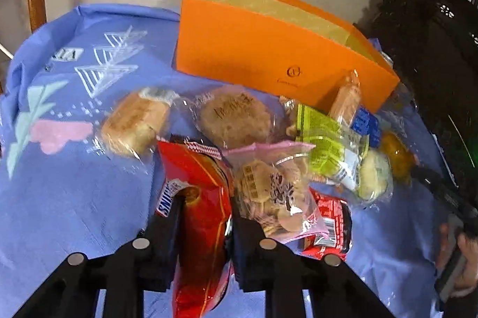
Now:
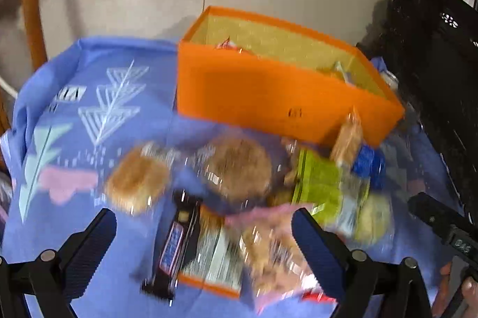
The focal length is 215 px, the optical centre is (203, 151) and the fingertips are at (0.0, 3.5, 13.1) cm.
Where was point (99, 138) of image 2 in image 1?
[95, 91]
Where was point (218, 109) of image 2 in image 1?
[217, 66]
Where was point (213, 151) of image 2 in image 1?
[212, 98]
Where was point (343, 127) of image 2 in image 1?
[342, 88]
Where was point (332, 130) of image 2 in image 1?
[331, 92]
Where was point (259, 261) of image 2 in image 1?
[259, 200]
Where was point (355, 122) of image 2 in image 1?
[354, 83]
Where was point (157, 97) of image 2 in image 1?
[156, 57]
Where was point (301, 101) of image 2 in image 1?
[300, 60]
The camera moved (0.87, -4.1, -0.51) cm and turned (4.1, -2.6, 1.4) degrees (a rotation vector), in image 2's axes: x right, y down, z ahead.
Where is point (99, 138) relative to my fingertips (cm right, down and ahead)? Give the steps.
Match in image 1: (95, 91)
Lens distortion: too large to triangulate
Depth by eye ≈ 27.4 cm
Right of the camera ≈ -14.5 cm
Down from the camera ≈ -1.9 cm
From the fingertips = (right, down, depth) - fingertips = (-14.5, -1.9, 27.4) - (0.0, 3.5, 13.1) = (-14.5, -5.4, 14.3) cm
Between the fingers? no
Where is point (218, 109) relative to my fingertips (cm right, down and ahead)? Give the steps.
Match in image 1: (217, 66)
Lens distortion: too large to triangulate
Depth by eye ≈ 28.7 cm
Right of the camera = (x - centre x) × depth / focal length = (218 - 203) × 28.7 / 215 = 2.0 cm
Down from the camera = (y - centre y) × depth / focal length = (109 - 151) × 28.7 / 215 = -5.6 cm
From the fingertips = (right, down, depth) - fingertips = (2.0, -5.6, 28.7) - (0.0, 3.5, 13.1) = (2.0, -9.1, 15.6) cm
Between the fingers? no
